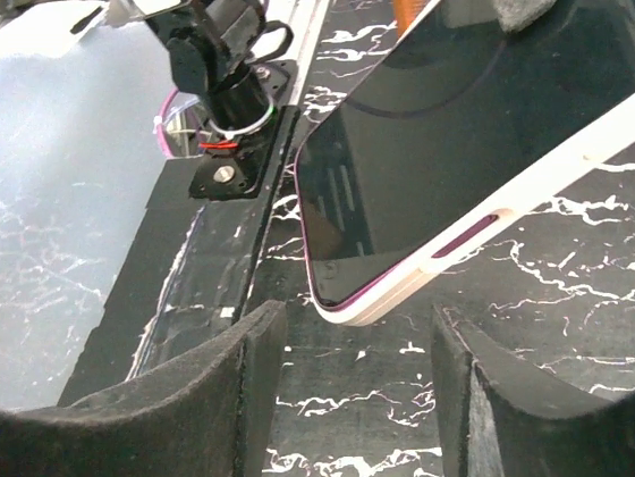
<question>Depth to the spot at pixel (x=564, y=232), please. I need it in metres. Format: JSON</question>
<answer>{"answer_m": 0.340}</answer>
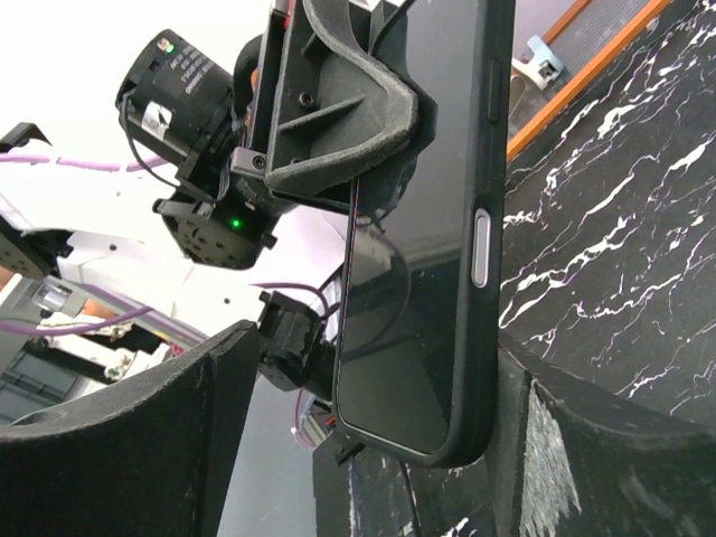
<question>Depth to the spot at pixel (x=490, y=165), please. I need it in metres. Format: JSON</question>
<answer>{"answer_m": 0.118}</answer>
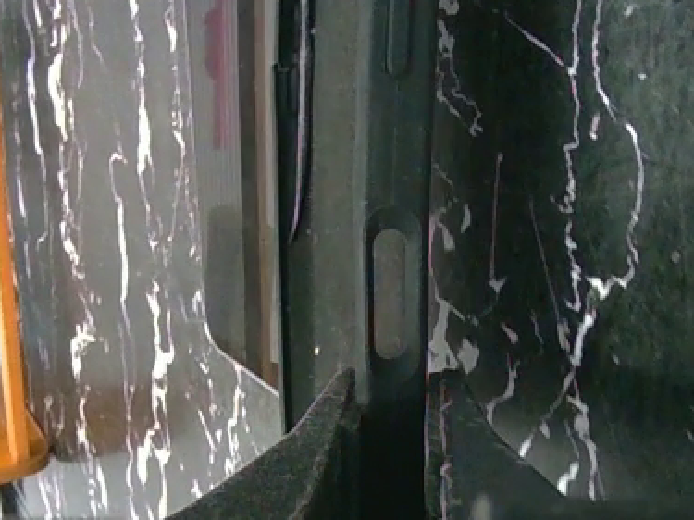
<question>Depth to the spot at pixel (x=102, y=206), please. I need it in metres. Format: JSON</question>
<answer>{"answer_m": 0.393}</answer>
